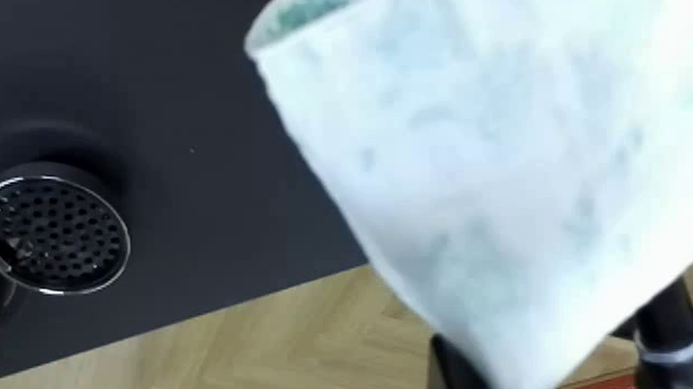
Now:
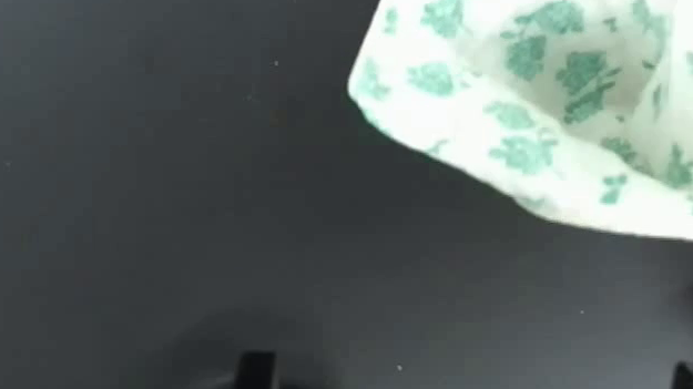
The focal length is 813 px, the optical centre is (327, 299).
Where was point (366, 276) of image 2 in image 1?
[168, 52]
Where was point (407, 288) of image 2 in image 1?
[206, 73]
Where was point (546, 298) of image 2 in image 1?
hidden
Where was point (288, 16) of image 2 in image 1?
out of view
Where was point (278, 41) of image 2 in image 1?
out of view
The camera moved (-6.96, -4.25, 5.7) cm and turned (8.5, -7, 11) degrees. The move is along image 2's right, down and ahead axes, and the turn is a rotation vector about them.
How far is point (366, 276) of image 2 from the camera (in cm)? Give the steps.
Same point in image 1: (168, 52)
Lens distortion: small
Without the rotation = (168, 52) rotated by (-8.5, 7, -11) degrees = (241, 205)
Parallax in x = 241 - 366 = -125 px
Pixels from centre = 241 - 327 = -86 px
Depth = (focal length * move right - pixels from centre * move ahead) / parallax = (813 * (-6.96) - (-86) * 5.7) / (-125) = (-5658.48 - (-490.2)) / (-125) = -5168.28 / (-125) = 41.3 cm
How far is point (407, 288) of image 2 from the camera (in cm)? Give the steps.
Same point in image 1: (206, 73)
Lens distortion: small
Without the rotation = (206, 73) rotated by (-8.5, 7, -11) degrees = (280, 217)
Parallax in x = 280 - 407 = -127 px
Pixels from centre = 280 - 327 = -47 px
Depth = (focal length * move right - pixels from centre * move ahead) / parallax = (813 * (-6.96) - (-47) * 5.7) / (-127) = (-5658.48 - (-267.9)) / (-127) = -5390.58 / (-127) = 42.4 cm
